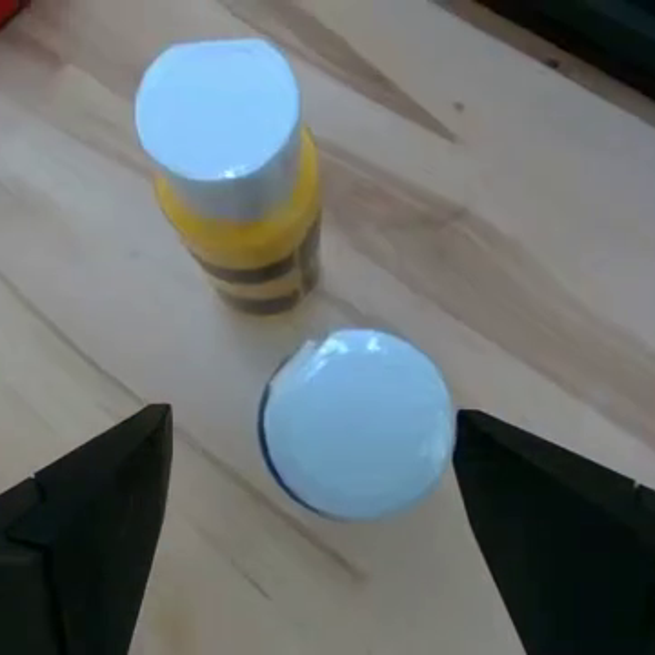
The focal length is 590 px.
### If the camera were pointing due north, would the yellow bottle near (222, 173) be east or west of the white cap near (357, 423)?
West

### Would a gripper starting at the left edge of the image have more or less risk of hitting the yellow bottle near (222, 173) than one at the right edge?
More

